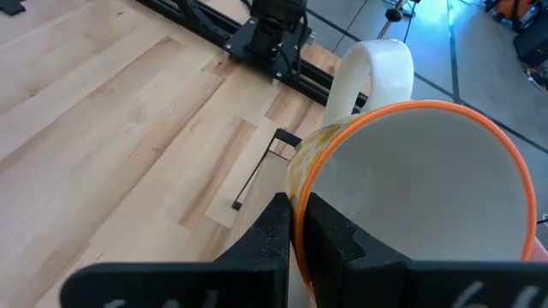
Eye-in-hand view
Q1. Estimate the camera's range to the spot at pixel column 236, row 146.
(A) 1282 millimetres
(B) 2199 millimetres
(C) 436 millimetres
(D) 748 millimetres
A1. C

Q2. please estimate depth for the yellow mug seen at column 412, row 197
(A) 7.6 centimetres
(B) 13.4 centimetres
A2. B

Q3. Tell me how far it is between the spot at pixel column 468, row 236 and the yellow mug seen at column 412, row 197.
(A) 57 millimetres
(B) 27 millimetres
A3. B

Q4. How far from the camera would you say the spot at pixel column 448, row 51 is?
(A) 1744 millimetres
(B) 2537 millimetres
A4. B

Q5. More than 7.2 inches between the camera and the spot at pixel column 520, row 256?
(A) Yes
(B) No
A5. B

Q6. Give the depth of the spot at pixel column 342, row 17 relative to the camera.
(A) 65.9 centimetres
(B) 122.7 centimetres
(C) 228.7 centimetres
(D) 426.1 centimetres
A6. C

